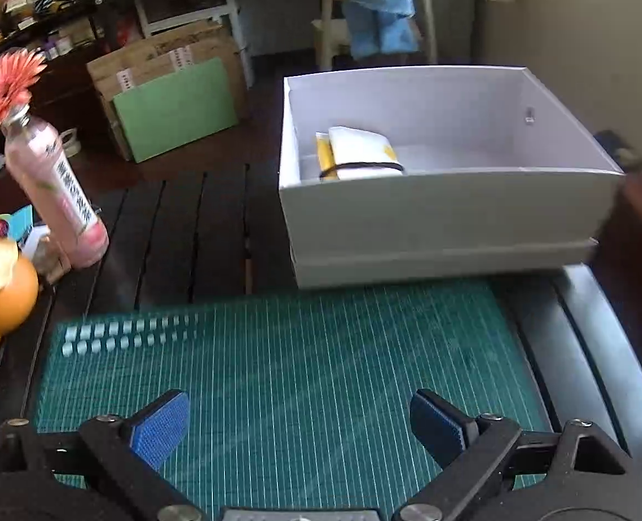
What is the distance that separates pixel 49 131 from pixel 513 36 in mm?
1482

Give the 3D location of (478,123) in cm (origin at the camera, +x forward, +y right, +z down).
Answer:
(46.5, 19.5, -17.3)

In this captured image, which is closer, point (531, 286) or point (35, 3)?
point (531, 286)

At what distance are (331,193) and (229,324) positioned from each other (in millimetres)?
157

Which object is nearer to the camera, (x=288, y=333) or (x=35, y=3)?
(x=288, y=333)

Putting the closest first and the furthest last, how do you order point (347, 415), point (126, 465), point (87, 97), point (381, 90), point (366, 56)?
point (126, 465) < point (347, 415) < point (381, 90) < point (366, 56) < point (87, 97)

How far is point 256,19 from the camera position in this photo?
5.907 feet

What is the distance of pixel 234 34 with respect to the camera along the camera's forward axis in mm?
1686

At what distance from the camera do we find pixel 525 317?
34.3cm

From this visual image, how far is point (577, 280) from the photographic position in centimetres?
36.5

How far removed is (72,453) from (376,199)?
26.2cm

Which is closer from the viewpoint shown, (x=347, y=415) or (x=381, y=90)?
(x=347, y=415)

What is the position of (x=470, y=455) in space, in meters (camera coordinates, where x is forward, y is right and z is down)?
(0.070, 0.030, 0.037)

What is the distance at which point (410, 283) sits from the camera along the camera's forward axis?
1.244ft

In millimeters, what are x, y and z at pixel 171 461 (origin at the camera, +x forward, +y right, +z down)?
(278, -117, 156)

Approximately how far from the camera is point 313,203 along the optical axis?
0.299 metres

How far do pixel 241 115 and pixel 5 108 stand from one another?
1464 mm

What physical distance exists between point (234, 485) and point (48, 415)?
7.94 inches

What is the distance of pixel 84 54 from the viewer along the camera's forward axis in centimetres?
147.4

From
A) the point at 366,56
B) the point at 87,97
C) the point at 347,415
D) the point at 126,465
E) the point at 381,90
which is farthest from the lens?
the point at 87,97

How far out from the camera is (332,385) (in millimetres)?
317

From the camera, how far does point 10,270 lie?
0.349 metres

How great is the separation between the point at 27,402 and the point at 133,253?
0.212m
